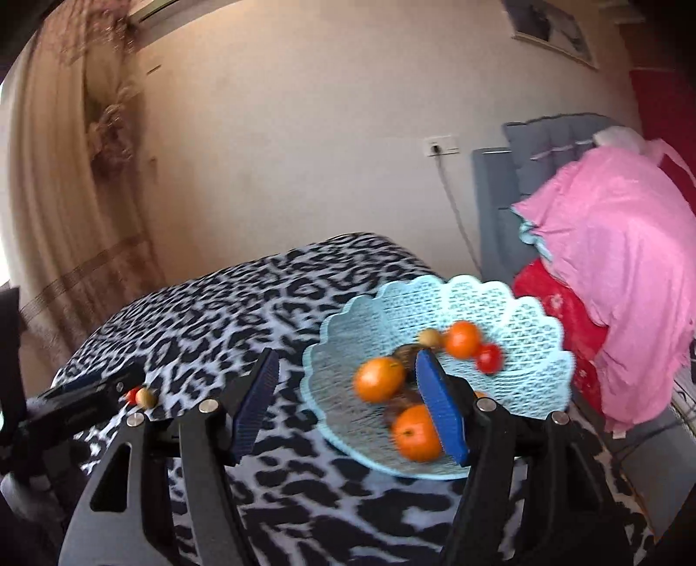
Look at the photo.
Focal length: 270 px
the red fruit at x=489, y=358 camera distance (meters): 0.21
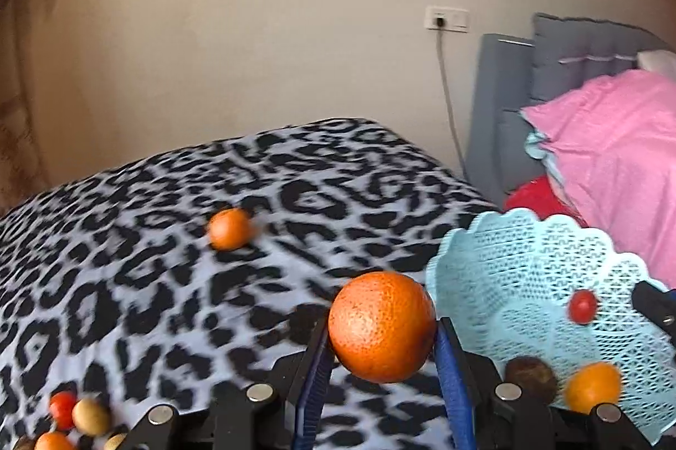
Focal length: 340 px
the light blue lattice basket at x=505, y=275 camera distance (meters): 0.28
